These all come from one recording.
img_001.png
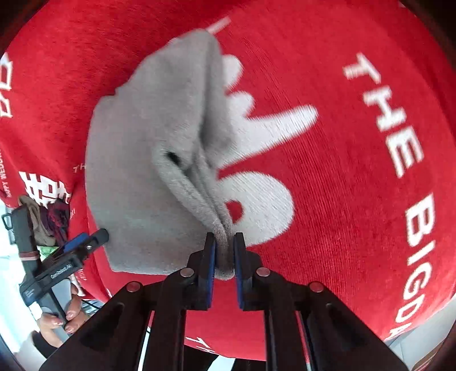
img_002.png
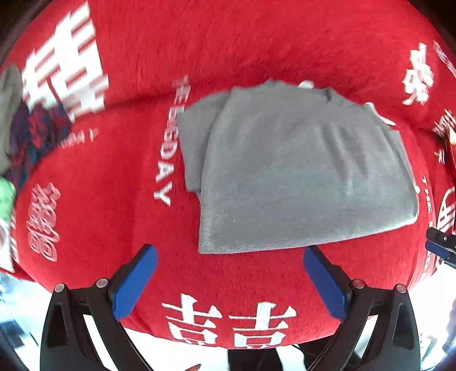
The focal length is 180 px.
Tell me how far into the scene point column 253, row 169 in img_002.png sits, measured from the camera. 242 mm
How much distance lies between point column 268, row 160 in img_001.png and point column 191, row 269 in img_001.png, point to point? 84 mm
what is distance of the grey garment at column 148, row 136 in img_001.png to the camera 155 mm
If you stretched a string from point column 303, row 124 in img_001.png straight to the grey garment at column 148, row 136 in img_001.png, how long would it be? 139 mm
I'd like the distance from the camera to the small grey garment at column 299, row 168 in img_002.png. 243 mm
